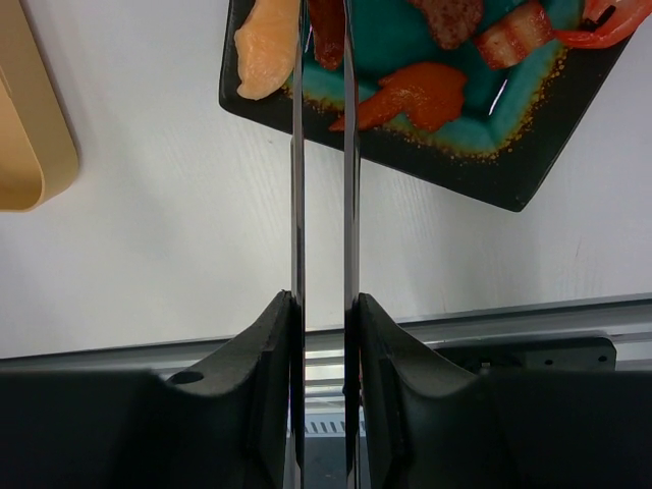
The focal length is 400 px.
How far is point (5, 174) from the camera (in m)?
0.326
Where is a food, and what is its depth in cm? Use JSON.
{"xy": [424, 91], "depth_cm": 22.9}
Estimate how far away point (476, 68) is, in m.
0.230
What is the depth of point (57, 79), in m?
0.286
